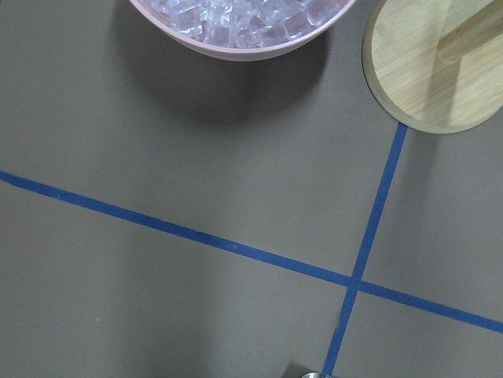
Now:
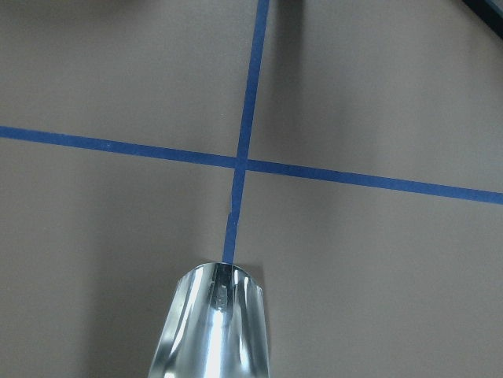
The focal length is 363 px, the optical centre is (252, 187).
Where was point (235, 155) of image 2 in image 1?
[350, 275]
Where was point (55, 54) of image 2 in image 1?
[200, 154]
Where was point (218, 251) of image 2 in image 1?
[319, 362]
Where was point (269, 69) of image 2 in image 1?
[395, 200]
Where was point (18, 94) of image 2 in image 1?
[160, 186]
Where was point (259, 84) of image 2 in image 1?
[384, 212]
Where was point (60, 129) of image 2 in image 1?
[194, 225]
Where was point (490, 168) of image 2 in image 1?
out of view
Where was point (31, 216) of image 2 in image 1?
[153, 301]
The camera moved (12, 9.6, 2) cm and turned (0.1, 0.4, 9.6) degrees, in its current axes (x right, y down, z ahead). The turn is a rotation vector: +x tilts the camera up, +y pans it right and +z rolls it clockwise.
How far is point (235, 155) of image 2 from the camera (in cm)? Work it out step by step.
Same point in image 1: (350, 275)
Lens distortion: small
With the camera's turn undone = (350, 275) rotated by (-0.1, -0.4, -9.6) degrees = (361, 258)
Disparity in x = 361 - 235 = 126 px
Pixels from centre = 361 - 252 = 109 px
Depth = (focal length * move right - pixels from centre * move ahead) / disparity = (363 * 12 - 109 * 2) / 126 = (4356 - 218) / 126 = 4138 / 126 = 32.8 cm
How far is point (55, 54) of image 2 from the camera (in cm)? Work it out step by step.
Same point in image 1: (200, 154)
Lens distortion: small
With the camera's turn undone = (200, 154) rotated by (-0.1, -0.4, -9.6) degrees = (193, 164)
Disparity in x = 193 - 55 = 138 px
Pixels from centre = 193 - 252 = -59 px
Depth = (focal length * move right - pixels from centre * move ahead) / disparity = (363 * 12 - (-59) * 2) / 138 = (4356 - (-118)) / 138 = 4474 / 138 = 32.4 cm
